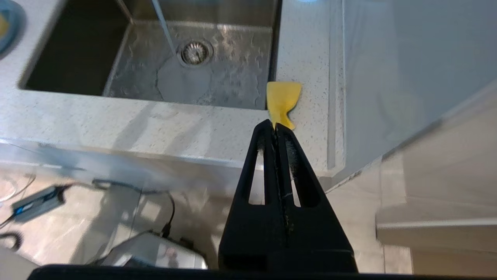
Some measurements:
Operator: I'm about to grab the drain strainer. How wide is it in m?
Robot: 0.103
Operator: In this picture, how far from the camera is the yellow sponge at column 284, row 90 in m?
Robot: 0.465
Operator: What is the depth value of the drain strainer in m?
Robot: 0.765
